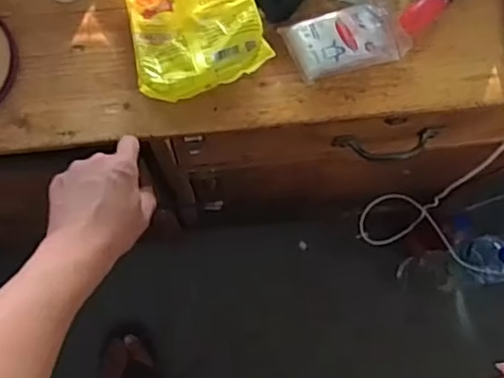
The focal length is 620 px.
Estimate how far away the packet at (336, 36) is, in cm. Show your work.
Edges: (290, 54), (400, 27)
True size ≈ 11.8 cm
Apparent size = sqrt((400 - 290)^2 + (54 - 27)^2) = 113 px
Distance = focal length * true size / apparent size = 620 * 11.8 / 113 = 64.7 cm
